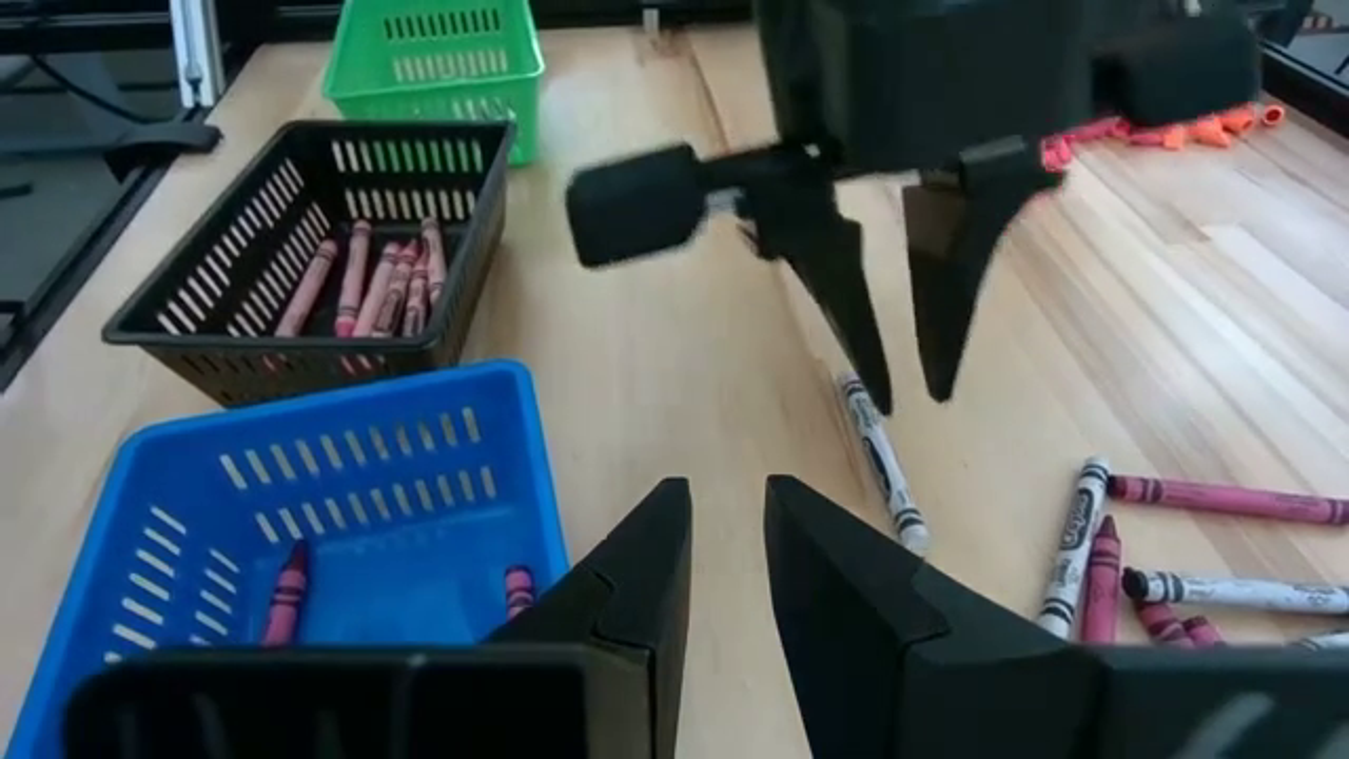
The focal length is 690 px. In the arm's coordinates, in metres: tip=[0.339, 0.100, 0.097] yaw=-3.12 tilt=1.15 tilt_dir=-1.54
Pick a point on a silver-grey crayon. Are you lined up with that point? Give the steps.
Silver-grey crayon: pixel (901, 517)
Where the gripper would land, going straight down: (713, 737)
Error right in the picture: about 0.065 m
Error up in the picture: about 0.068 m
Picture right, in the arm's axes = (cos(yaw), sin(yaw)) = (cos(-3.12), sin(-3.12)) = (-1.000, -0.022)
Picture up, in the arm's axes = (-sin(yaw), cos(yaw)) = (0.022, -1.000)
Move = error right * picture right + error up * picture up = 0.065 * (-1.000, -0.022) + 0.068 * (0.022, -1.000) = (-0.064, -0.069) m
New position = tip + move = (0.339, 0.100) + (-0.064, -0.069) = (0.275, 0.031) m
Length of the move = sqrt((-0.064)^2 + (-0.069)^2) = 0.094 m
Lined up (within 0.02 m)? 0.094 >= 0.02, so no
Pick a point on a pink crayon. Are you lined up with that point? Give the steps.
Pink crayon: pixel (1225, 498)
Where the gripper would land, going straight down: (713, 737)
Error right in the picture: about 0.180 m
Error up in the picture: about 0.076 m
Picture right, in the arm's axes = (cos(yaw), sin(yaw)) = (cos(-3.12), sin(-3.12)) = (-1.000, -0.022)
Picture up, in the arm's axes = (-sin(yaw), cos(yaw)) = (0.022, -1.000)
Move = error right * picture right + error up * picture up = 0.180 * (-1.000, -0.022) + 0.076 * (0.022, -1.000) = (-0.178, -0.080) m
New position = tip + move = (0.339, 0.100) + (-0.178, -0.080) = (0.161, 0.020) m
Length of the move = sqrt((-0.178)^2 + (-0.080)^2) = 0.195 m
Lined up (within 0.02 m)? 0.195 >= 0.02, so no
